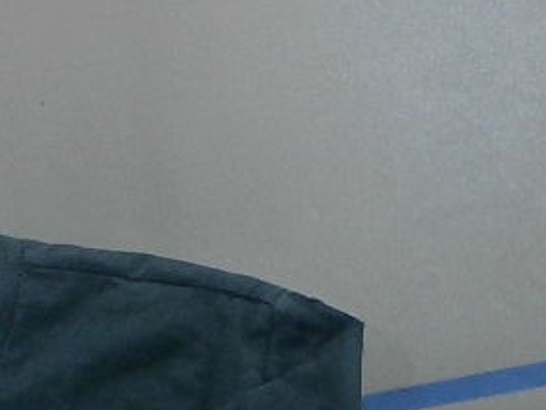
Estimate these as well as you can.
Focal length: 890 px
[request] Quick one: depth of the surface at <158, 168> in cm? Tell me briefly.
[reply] I'd say 44.0 centimetres.
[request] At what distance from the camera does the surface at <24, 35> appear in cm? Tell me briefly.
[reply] About 48.8 centimetres.
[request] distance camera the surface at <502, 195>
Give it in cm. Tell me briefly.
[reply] Estimated at 40.3 centimetres.
